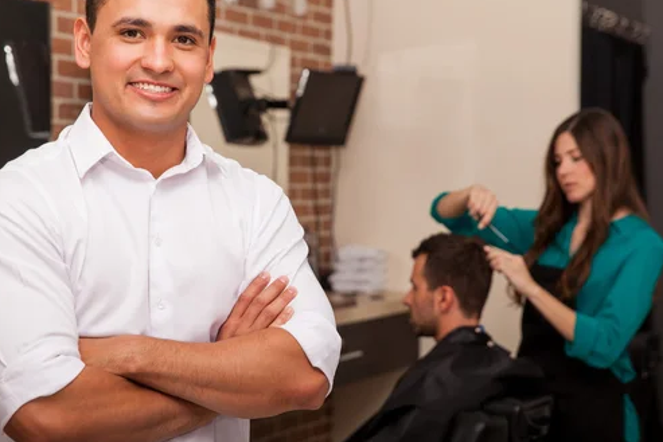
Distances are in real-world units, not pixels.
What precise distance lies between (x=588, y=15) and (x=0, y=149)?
2.28 m

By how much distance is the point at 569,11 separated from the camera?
354 centimetres

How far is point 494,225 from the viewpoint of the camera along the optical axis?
10.2 ft

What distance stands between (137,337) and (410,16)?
2.98m

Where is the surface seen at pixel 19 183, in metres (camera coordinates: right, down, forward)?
(-0.47, -0.06, 1.31)

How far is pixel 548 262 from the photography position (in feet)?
9.35

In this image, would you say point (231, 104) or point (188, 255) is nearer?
point (188, 255)

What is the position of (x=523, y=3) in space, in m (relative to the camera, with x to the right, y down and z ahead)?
(0.80, -0.90, 3.65)

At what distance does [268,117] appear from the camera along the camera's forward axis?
3.85m

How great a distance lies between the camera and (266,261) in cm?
151

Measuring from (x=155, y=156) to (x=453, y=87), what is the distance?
259 centimetres

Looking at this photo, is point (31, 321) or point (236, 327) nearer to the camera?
point (31, 321)

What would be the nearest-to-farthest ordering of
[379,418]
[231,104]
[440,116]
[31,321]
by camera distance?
[31,321]
[379,418]
[231,104]
[440,116]

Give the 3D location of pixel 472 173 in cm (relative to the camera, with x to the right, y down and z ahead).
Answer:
(61, -20, 381)

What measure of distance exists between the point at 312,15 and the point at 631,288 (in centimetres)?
218

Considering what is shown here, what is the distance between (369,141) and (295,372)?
2.86 m

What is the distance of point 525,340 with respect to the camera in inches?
112

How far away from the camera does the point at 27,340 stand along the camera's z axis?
1.22 meters

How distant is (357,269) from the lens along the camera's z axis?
154 inches

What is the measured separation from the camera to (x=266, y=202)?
1.54 meters

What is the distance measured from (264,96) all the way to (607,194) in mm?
1526

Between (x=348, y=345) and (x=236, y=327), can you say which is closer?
(x=236, y=327)

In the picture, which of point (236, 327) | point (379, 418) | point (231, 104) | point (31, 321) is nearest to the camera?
point (31, 321)
